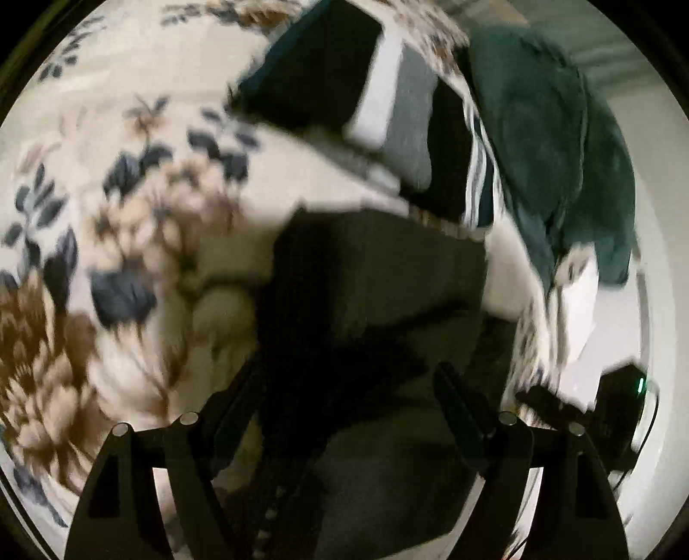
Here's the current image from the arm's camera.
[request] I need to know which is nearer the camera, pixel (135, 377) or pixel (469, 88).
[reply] pixel (135, 377)
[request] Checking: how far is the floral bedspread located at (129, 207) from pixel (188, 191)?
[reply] approximately 4.9 centimetres
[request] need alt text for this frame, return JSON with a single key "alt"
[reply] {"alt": "Wrist camera view of a black gripper over dark, striped and green fabrics on a floral bedspread"}
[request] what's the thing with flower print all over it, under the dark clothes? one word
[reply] bedspread
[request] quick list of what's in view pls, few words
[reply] floral bedspread, striped fabric, dark garment, green cloth, black gripper fingers
